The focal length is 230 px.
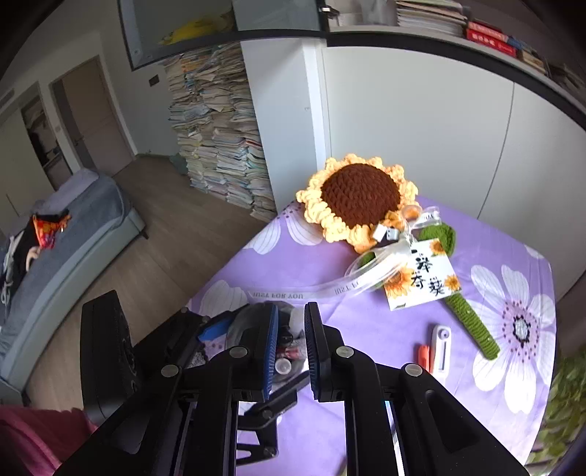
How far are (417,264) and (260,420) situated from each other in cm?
25.9

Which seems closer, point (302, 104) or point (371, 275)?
point (371, 275)

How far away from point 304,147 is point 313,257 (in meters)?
0.47

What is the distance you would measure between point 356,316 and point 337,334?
0.20 meters

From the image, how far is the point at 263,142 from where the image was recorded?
2.464ft

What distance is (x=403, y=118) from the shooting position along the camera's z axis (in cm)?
46.9

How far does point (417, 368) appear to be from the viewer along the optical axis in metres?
0.06

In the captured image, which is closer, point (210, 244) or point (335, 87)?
point (335, 87)

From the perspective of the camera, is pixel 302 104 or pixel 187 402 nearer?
pixel 187 402

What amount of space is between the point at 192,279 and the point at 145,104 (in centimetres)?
224.7

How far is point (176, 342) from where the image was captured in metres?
0.17

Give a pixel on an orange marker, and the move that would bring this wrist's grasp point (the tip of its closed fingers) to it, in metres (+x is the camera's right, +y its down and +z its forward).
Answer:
[423, 355], offset (0.151, 0.084, 0.077)

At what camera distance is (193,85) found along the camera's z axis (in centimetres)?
84.0

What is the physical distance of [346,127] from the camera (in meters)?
0.60

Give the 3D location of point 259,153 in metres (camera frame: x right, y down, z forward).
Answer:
(-0.145, -0.438, 0.950)

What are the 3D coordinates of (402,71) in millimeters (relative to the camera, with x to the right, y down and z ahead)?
(273, -440, 372)

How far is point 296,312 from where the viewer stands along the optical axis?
6.96 inches

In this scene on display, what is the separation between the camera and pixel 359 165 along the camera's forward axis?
1.135 feet
